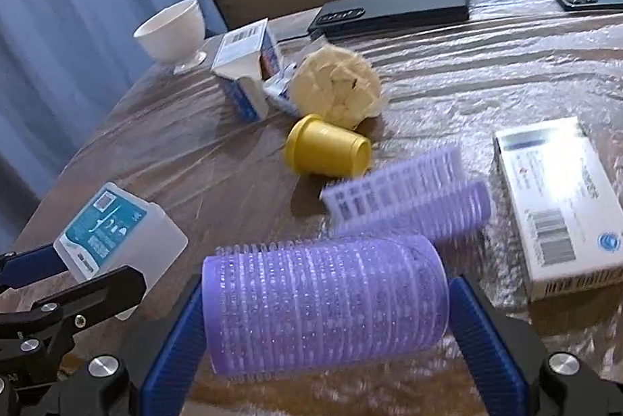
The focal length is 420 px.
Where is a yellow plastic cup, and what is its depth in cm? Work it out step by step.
Position in the image: (319, 149)
Edges: (318, 174), (339, 127)
Apparent size = √((339 − 318)² + (174 − 127)²) = 51 px
Real size ≈ 2.9 cm
Distance = focal length × real size / apparent size = 420 × 2.9 / 51 = 23.9 cm
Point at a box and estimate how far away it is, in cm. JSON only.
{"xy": [578, 240], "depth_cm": 15.0}
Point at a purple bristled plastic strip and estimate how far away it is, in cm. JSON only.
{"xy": [341, 301], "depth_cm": 11.1}
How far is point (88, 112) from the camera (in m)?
1.045
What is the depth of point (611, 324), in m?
0.135
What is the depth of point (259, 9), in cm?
163.9
